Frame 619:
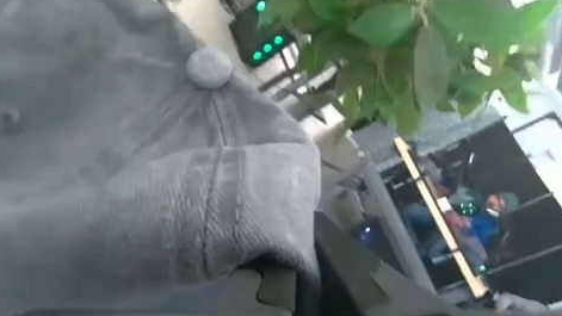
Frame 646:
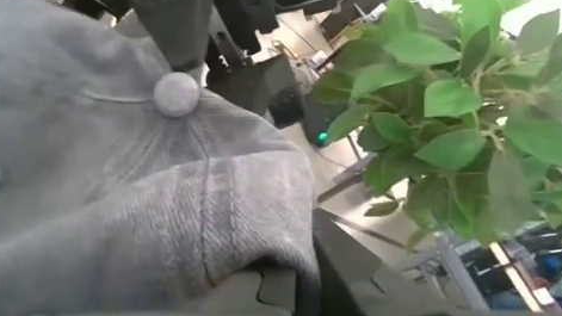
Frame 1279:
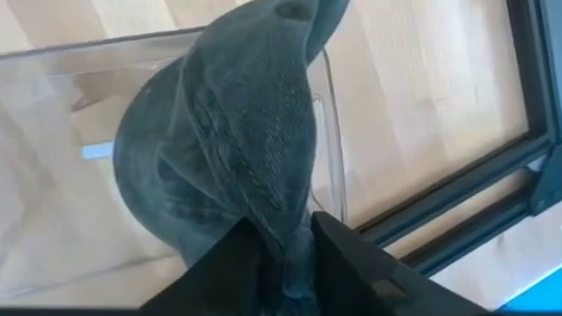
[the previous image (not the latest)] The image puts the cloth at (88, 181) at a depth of 136 mm.
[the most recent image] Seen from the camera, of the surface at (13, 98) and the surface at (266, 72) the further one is the surface at (13, 98).
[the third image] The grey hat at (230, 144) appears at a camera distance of 92 mm.
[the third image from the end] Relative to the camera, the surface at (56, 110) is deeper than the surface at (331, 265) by 70 mm.
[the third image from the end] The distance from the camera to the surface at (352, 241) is 86 mm.
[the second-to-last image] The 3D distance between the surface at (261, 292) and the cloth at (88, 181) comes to 100 mm.
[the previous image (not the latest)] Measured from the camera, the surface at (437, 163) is 224 mm away.
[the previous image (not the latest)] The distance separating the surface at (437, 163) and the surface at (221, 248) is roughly 176 mm.
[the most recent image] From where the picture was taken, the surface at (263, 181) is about 90 mm away.
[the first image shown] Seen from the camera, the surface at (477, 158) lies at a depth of 3559 mm.
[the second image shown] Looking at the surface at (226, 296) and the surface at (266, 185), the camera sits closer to the surface at (226, 296).
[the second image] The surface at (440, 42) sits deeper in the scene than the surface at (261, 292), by 178 mm.
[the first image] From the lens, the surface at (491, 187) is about 3457 mm away.
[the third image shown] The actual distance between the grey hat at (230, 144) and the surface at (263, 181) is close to 12 mm.
